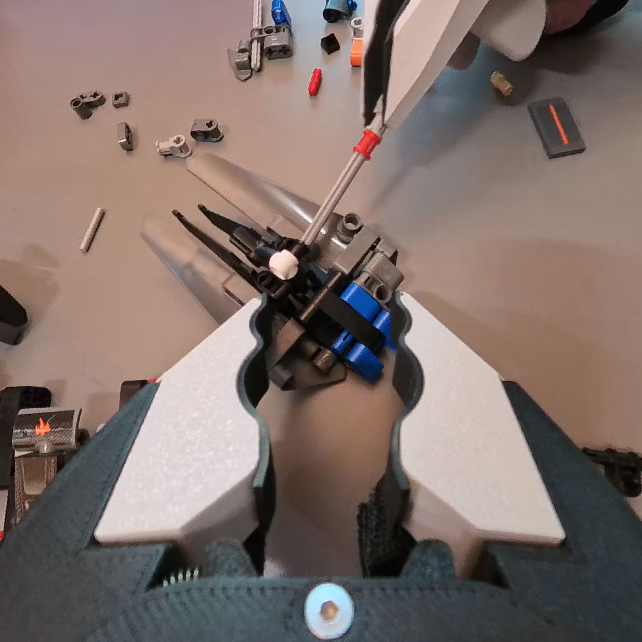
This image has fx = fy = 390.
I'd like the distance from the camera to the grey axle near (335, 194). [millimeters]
150 millimeters.
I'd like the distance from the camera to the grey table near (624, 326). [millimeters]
151 millimeters.
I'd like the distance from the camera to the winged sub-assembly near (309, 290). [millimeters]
157 millimeters.
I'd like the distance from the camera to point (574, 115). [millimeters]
190 millimeters.
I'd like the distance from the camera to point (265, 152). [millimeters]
205 millimeters.
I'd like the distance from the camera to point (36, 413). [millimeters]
143 millimeters.
